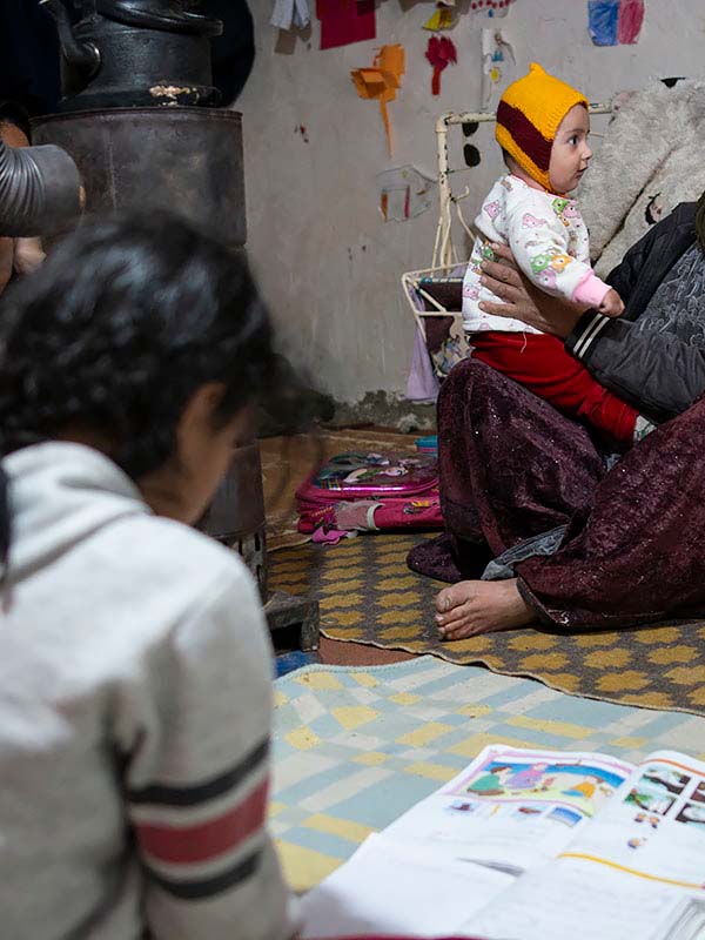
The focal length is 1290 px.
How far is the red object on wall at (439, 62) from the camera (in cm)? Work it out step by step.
Endpoints: (429, 37), (439, 94)
True size ≈ 20.8 cm
Size in the image = √((439 − 429)² + (94 − 37)²) = 58 px
Depth = focal length × true size / size in the image = 1290 × 20.8 / 58 = 462.6 cm
